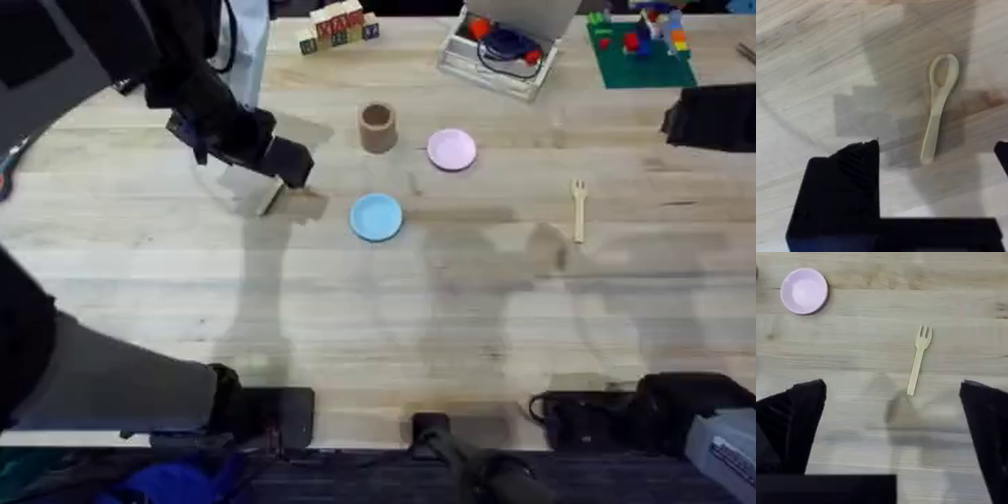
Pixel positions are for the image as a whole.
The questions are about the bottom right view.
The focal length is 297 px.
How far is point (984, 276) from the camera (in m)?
0.475
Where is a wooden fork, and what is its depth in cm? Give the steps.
Position in the image: (917, 357)
Endpoints: (906, 393), (927, 327)
Apparent span = √((927 − 906)² + (393 − 327)²) = 69 px
Physical span ≈ 11.0 cm
Depth = focal length × physical span / apparent span = 297 × 11.0 / 69 = 47.3 cm
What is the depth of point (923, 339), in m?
0.464
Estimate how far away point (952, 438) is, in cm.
44.6
